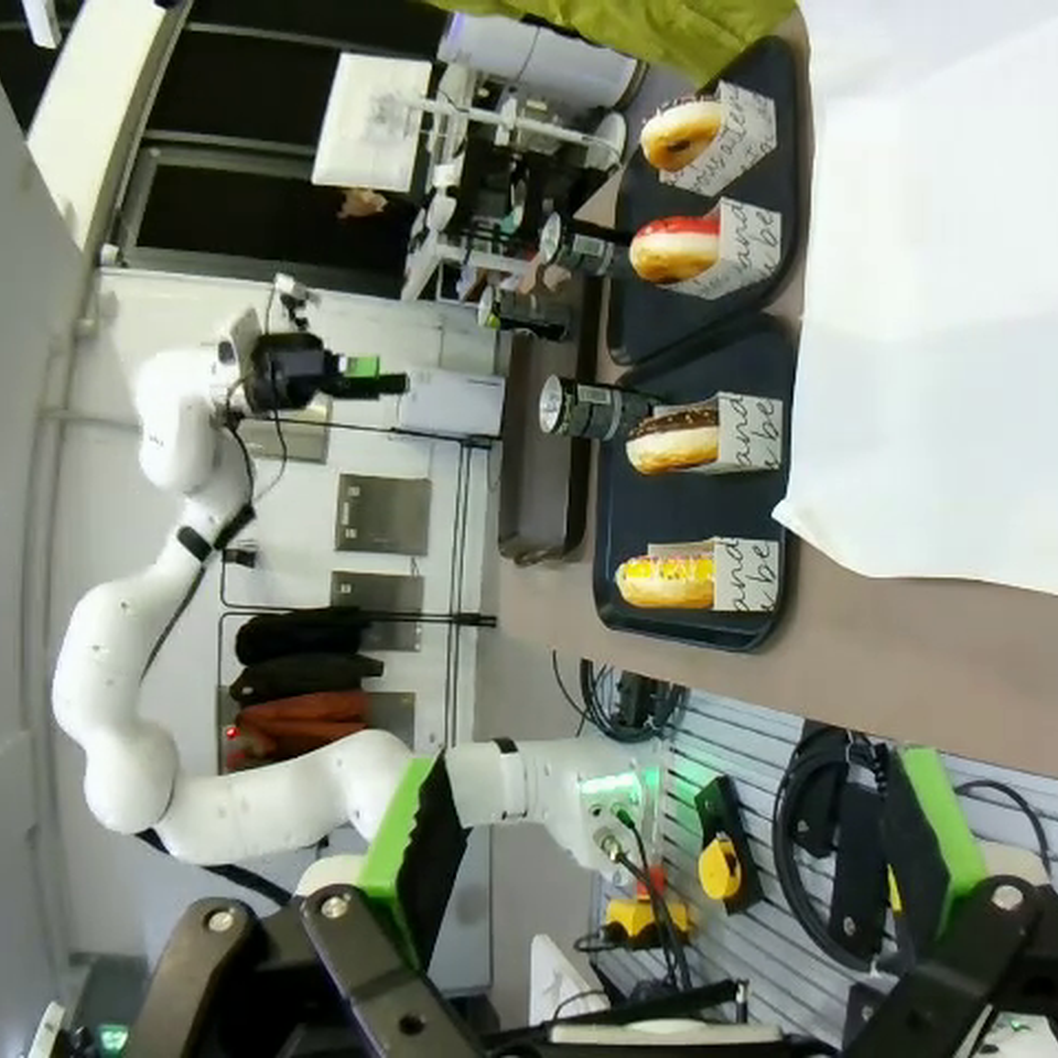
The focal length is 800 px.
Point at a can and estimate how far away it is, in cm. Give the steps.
Location: (574, 408)
Edges: (590, 438), (600, 383)
Size in pixels = √((600 − 590)² + (438 − 383)²) = 56 px
Physical size ≈ 4.7 cm
Distance from the camera = focal length × physical size ÷ size in pixels = 800 × 4.7 ÷ 56 = 67.1 cm
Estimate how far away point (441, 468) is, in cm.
376.6
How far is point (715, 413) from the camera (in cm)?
55.9
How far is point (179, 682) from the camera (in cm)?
339.0
